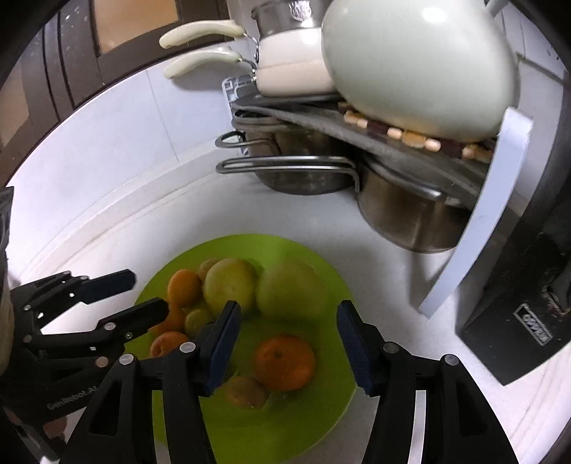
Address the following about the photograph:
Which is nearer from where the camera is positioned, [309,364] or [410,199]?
[309,364]

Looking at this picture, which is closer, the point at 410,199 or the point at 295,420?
the point at 295,420

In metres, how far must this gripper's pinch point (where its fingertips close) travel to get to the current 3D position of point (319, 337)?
0.046

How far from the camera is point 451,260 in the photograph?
9.8 cm

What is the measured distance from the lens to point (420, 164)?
98 millimetres

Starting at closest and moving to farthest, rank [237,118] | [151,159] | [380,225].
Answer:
1. [380,225]
2. [237,118]
3. [151,159]

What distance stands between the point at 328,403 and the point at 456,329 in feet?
0.423

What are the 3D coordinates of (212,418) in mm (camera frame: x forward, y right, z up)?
(120, -58, -130)

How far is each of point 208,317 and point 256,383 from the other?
68mm

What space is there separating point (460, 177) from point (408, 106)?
0.156 ft

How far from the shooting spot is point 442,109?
0.078m

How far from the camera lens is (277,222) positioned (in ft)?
0.875

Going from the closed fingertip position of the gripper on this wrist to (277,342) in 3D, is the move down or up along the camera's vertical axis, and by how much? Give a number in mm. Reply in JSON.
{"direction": "down", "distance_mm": 25}

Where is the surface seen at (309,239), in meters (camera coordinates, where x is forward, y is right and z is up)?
(0.240, 0.022, 0.006)

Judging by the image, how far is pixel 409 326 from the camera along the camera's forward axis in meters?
0.157

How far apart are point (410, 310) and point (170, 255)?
0.910 feet

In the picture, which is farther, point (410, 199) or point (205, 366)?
point (410, 199)

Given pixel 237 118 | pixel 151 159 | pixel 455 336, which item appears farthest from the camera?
pixel 151 159

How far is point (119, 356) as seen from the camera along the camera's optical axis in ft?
0.252

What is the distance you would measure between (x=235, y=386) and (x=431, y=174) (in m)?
0.174

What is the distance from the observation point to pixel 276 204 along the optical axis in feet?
0.956

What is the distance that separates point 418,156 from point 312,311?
12.1 centimetres

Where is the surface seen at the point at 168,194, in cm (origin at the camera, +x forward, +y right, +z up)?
(36.7, -23.0, 9.7)

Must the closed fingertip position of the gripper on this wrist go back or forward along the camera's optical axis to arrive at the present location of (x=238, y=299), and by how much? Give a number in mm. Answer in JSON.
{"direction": "forward", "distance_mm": 26}

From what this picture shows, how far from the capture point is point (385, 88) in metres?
0.091

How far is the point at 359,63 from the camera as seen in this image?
8.9 cm

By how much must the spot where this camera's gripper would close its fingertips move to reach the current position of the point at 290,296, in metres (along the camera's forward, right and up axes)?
(0.018, 0.000, 0.001)
